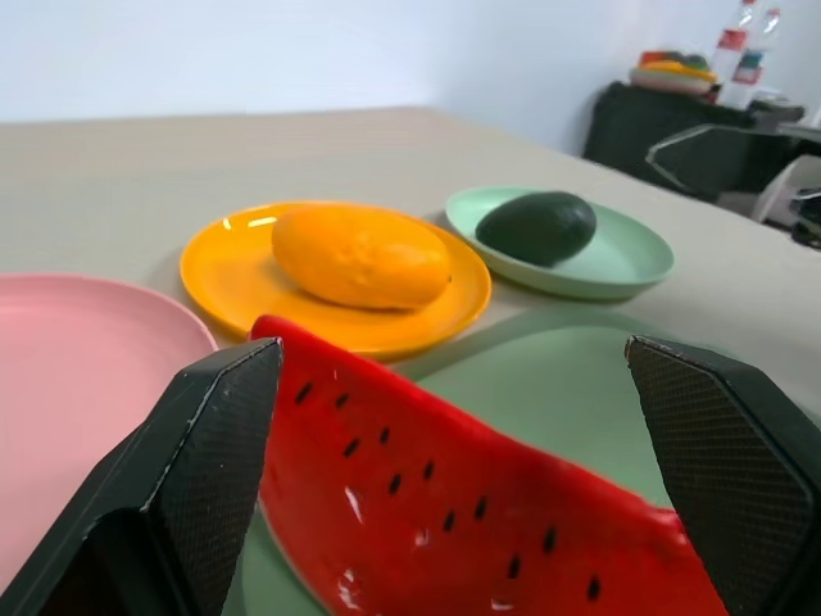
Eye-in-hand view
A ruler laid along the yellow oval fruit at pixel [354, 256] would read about 4 in.
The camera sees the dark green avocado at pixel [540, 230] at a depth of 15 in.
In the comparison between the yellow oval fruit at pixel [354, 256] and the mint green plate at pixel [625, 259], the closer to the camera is the yellow oval fruit.
